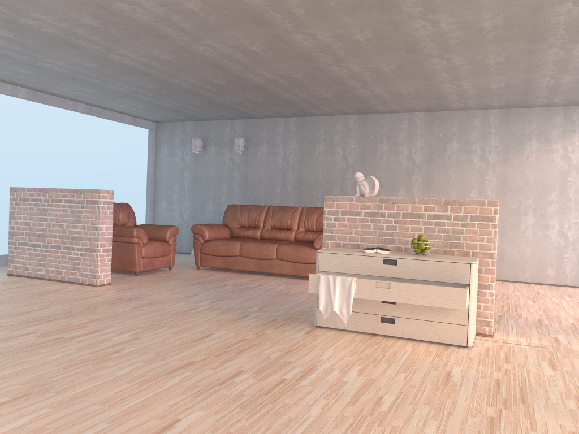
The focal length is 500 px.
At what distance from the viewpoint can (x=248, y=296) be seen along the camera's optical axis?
5179mm

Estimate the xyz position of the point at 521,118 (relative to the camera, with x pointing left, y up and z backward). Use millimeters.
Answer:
(-3273, 1387, -7089)

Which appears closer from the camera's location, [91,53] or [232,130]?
[91,53]

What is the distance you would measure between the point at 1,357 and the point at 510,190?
257 inches

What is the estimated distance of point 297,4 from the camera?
377 centimetres

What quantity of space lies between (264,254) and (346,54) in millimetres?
2907

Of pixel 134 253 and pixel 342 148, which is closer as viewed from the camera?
pixel 134 253

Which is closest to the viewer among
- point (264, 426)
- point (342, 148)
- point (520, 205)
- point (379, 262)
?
point (264, 426)

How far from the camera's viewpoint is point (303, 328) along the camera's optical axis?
393 cm

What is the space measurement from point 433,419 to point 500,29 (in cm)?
325

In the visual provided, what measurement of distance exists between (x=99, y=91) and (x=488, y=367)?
20.3 feet

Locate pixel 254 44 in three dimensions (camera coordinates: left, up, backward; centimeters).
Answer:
(33, 163, -474)

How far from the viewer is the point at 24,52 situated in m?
5.31

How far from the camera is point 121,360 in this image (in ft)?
9.70

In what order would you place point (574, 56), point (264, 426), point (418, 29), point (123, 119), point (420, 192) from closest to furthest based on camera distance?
point (264, 426) < point (418, 29) < point (574, 56) < point (420, 192) < point (123, 119)

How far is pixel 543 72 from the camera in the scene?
208 inches

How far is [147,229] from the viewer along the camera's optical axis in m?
7.04

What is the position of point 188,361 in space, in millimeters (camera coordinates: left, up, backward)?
(604, -859, -2983)

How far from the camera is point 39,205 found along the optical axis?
5.78 m

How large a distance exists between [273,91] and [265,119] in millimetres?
2078

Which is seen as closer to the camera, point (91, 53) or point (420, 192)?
point (91, 53)

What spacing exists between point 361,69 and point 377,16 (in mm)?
1489

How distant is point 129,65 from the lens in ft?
18.5
